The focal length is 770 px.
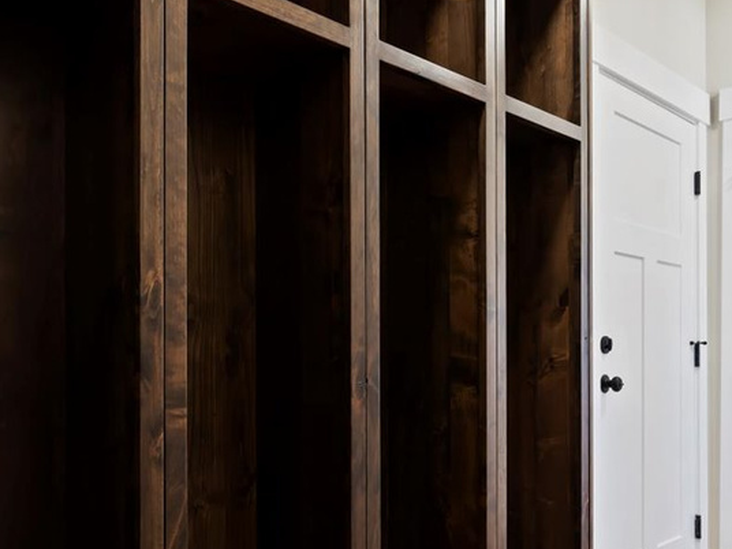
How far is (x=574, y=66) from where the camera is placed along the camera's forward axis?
212cm

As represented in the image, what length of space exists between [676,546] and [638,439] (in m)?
0.62

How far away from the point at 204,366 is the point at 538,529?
107cm

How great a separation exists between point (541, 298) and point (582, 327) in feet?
0.44

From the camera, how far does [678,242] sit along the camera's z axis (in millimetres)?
3399

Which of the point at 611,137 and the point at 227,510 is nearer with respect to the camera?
the point at 227,510

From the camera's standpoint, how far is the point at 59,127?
1331 mm

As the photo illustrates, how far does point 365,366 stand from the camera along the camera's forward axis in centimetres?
145

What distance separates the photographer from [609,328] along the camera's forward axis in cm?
289

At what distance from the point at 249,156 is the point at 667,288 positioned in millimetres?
2234

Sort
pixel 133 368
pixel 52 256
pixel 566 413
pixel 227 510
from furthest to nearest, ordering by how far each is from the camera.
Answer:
pixel 566 413 → pixel 227 510 → pixel 52 256 → pixel 133 368

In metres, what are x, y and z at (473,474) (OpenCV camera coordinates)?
(0.24, 0.45, 1.73)

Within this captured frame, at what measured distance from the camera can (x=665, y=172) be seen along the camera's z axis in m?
3.34

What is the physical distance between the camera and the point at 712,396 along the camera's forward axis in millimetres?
3579

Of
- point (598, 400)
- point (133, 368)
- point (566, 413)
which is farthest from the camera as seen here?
point (598, 400)

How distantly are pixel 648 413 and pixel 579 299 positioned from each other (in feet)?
4.24

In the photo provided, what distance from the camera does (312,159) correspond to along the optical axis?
4.98 feet

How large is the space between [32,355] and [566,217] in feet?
4.54

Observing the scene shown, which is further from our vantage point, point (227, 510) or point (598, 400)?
point (598, 400)

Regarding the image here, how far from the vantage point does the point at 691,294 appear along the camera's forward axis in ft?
11.5

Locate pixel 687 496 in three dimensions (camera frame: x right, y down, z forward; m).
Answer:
(1.37, 0.96, 3.36)

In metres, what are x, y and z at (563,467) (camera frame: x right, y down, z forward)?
(0.51, 0.51, 2.02)

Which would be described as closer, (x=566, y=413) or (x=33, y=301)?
(x=33, y=301)
